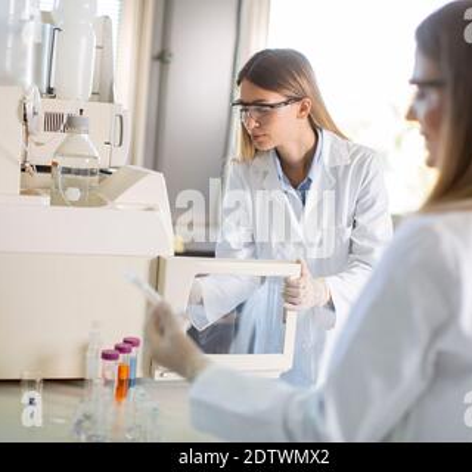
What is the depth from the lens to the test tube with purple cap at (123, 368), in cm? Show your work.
Opposite edges: (122, 342), (124, 398)
Actual size parallel to the image plane ~ 9.2 cm
Size in the image = sqrt((124 - 122)**2 + (398 - 342)**2) = 56 px
Focal length ~ 820 px
Depth = focal length * actual size / size in the image = 820 * 9.2 / 56 = 134.7 cm
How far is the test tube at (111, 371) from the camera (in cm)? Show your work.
Opposite edges: (110, 348), (109, 388)
Actual size parallel to the image plane ~ 6.6 cm
Size in the image = sqrt((110 - 109)**2 + (388 - 348)**2) = 40 px
Depth = focal length * actual size / size in the image = 820 * 6.6 / 40 = 135.3 cm
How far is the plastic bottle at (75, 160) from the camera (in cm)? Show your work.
Opposite edges: (76, 115), (74, 205)
Actual size parallel to the image plane ~ 17.5 cm
Size in the image = sqrt((76 - 74)**2 + (205 - 115)**2) = 90 px
Depth = focal length * actual size / size in the image = 820 * 17.5 / 90 = 159.4 cm
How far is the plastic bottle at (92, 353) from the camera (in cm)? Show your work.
Opposite edges: (94, 321), (92, 383)
Actual size parallel to the image plane ~ 10.6 cm
Size in the image = sqrt((94 - 92)**2 + (383 - 321)**2) = 62 px
Depth = focal length * actual size / size in the image = 820 * 10.6 / 62 = 140.2 cm
